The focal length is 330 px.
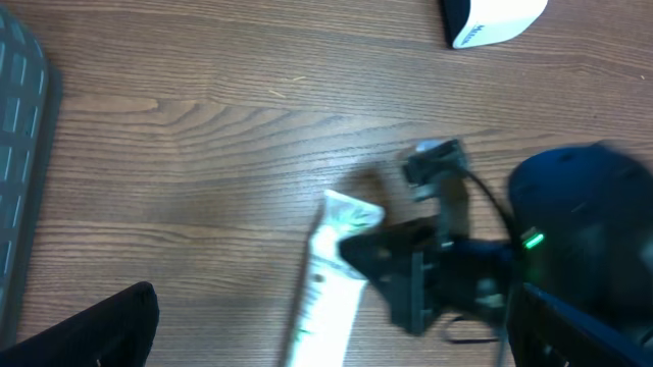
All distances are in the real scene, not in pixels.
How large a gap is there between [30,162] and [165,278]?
15.1cm

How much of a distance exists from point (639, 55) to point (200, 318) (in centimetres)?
60.8

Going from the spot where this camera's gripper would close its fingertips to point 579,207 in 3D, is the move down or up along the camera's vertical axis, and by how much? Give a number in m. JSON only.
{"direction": "up", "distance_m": 0.024}

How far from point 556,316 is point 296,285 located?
0.29m

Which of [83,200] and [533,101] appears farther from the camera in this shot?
[533,101]

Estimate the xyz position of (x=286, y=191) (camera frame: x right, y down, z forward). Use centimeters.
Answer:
(-4.3, 0.6, 33.9)

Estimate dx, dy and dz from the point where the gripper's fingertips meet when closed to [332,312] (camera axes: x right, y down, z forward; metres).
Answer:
(0.004, 0.090, 0.224)

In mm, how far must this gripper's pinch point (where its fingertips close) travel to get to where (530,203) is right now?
116

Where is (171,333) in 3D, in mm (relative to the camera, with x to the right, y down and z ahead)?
(-150, 143, 314)

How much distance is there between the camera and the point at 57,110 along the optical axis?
30.8cm

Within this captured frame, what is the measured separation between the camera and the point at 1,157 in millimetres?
239

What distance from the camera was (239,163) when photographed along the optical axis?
0.33 metres

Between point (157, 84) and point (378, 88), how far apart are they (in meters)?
0.23

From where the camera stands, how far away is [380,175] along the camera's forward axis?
356mm

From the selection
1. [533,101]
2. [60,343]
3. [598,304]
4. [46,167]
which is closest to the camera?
[60,343]

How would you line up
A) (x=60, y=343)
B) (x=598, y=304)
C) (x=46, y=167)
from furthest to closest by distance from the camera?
(x=46, y=167), (x=598, y=304), (x=60, y=343)

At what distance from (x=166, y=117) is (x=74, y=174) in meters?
0.10

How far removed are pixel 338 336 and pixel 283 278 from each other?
7.9 cm

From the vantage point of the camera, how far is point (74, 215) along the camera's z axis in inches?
12.07

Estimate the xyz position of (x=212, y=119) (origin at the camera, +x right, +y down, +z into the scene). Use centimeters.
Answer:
(-11.6, -6.5, 33.1)

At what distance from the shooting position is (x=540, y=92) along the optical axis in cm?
39.5

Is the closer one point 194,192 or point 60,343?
point 60,343

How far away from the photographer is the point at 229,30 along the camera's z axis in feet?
1.11

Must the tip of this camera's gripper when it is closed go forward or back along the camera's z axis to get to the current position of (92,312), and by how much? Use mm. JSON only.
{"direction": "back", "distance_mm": 22}

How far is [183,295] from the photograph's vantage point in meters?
0.32

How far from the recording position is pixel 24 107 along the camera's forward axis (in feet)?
0.85

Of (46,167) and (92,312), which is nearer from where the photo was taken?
(92,312)
